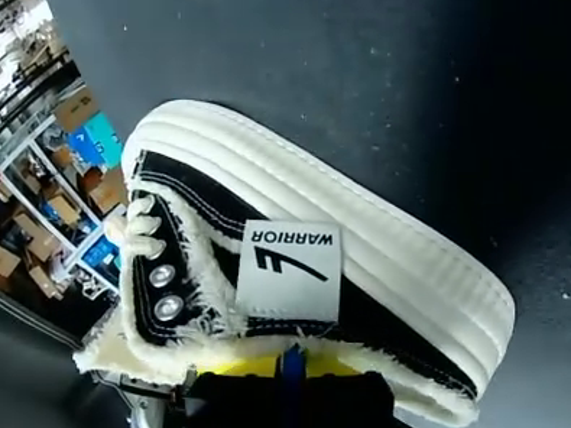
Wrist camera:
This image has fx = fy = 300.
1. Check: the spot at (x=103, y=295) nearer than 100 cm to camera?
No
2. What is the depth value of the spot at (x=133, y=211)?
Roughly 14.2 cm from the viewpoint.
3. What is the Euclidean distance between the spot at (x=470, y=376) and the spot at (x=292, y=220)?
My estimate is 8.6 cm.
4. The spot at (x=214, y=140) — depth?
Somewhere near 13.3 cm.
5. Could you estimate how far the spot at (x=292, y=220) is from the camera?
Close to 10.9 cm.
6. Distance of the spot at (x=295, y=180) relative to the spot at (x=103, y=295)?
Around 386.1 cm.
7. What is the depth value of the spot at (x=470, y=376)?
Its depth is about 7.9 cm.
